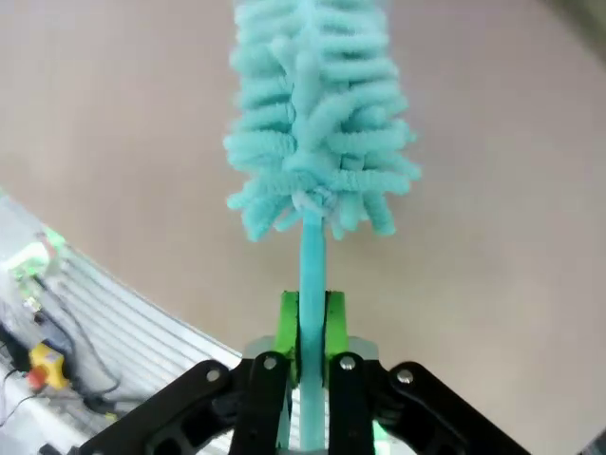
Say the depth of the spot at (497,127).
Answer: Roughly 22.1 cm.
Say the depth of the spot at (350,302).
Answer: Roughly 28.2 cm.
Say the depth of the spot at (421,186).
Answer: Roughly 24.4 cm.
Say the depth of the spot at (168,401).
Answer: Roughly 8.2 cm.
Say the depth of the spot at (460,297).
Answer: Roughly 26.7 cm.
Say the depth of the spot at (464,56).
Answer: Roughly 20.9 cm.
